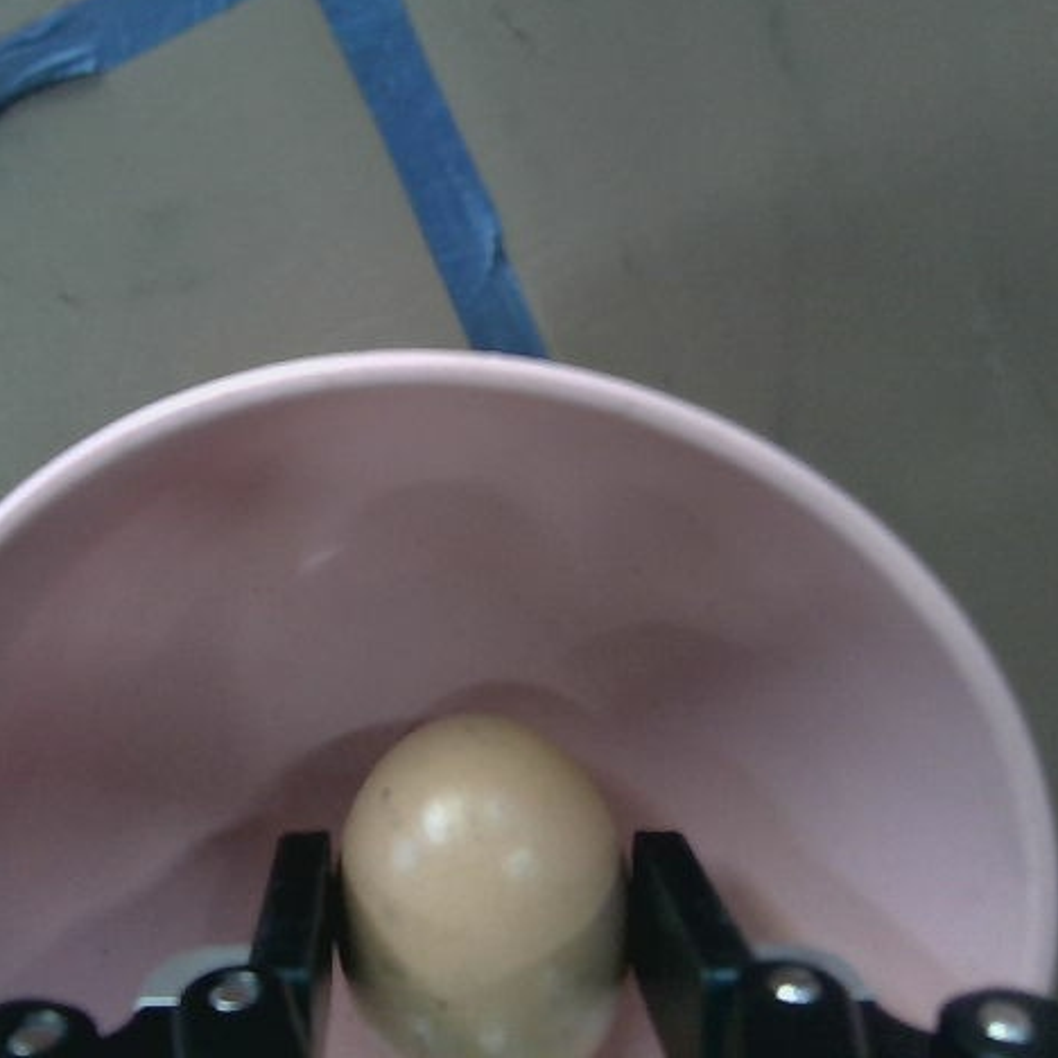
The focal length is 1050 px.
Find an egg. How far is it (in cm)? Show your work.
Location: (480, 950)
Endpoints: (341, 884), (621, 889)
Size in pixels = √((621 − 341)² + (889 − 884)²) = 280 px
Real size ≈ 3.8 cm
Distance from the camera = focal length × real size ÷ size in pixels = 1050 × 3.8 ÷ 280 = 14.2 cm
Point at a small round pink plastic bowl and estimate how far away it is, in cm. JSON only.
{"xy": [154, 672], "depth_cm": 16.0}
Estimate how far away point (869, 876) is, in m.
0.13
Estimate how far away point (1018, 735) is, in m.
0.10
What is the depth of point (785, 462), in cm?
10.0
